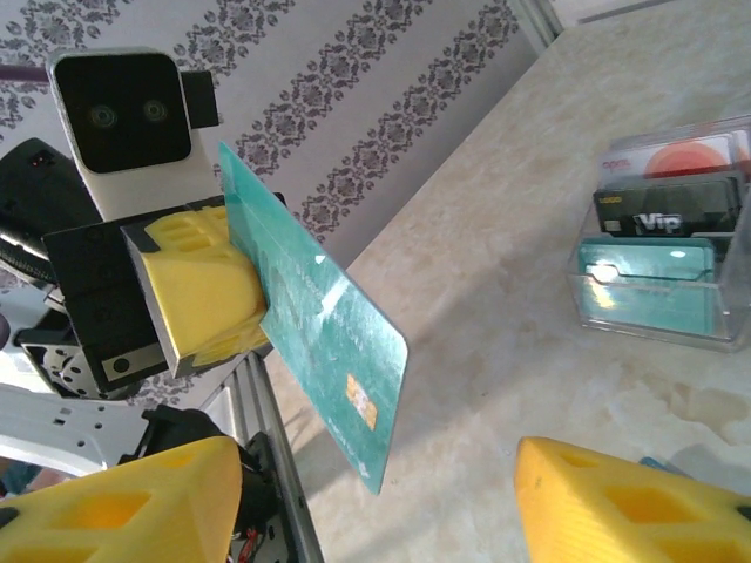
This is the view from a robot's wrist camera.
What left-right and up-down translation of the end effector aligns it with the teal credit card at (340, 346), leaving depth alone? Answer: Left: 0.8 cm; up: 1.6 cm
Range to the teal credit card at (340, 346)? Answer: ~10.2 cm
